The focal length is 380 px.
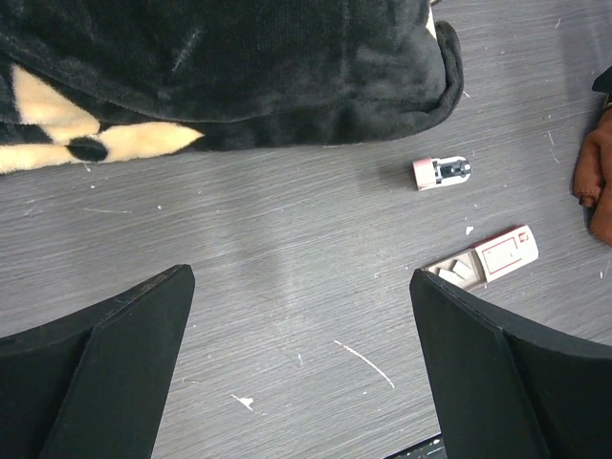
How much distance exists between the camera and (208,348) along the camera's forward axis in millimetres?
329

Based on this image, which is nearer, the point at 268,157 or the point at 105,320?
the point at 105,320

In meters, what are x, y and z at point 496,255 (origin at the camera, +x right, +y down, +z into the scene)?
(0.198, 0.026, 0.388)

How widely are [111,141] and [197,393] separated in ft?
0.723

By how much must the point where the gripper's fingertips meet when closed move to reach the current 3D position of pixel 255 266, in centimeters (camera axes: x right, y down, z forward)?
(-4.3, 1.5, 19.2)

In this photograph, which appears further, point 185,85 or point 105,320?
point 185,85

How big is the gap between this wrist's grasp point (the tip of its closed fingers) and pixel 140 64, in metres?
0.159

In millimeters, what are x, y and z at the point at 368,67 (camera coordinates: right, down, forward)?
(46, -119, 272)

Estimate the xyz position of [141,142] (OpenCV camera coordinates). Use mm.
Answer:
(-129, -69, 291)

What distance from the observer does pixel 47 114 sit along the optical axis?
0.234 metres

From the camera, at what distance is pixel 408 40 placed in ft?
0.872

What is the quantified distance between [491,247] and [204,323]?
296 mm

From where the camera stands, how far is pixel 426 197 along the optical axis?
38.5 centimetres

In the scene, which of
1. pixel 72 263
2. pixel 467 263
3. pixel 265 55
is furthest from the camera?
pixel 467 263

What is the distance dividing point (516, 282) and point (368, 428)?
22.2 centimetres

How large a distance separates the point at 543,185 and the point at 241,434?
1.348ft

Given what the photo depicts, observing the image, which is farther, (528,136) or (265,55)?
(528,136)

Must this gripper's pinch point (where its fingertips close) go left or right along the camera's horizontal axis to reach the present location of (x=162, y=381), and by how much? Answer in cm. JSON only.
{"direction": "left", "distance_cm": 4.4}

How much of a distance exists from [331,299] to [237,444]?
6.02 inches

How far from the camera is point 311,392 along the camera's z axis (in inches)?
13.73

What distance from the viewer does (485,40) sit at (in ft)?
1.342

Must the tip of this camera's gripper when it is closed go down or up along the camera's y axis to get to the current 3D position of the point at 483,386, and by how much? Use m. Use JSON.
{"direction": "down", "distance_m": 0.021}

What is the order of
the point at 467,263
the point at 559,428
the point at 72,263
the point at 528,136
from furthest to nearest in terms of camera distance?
the point at 528,136 > the point at 467,263 > the point at 72,263 > the point at 559,428

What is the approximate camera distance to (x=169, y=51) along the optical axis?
0.211m

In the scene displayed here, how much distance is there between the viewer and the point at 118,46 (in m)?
0.201

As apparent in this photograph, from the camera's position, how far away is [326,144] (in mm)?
329

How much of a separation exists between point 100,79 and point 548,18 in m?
0.482
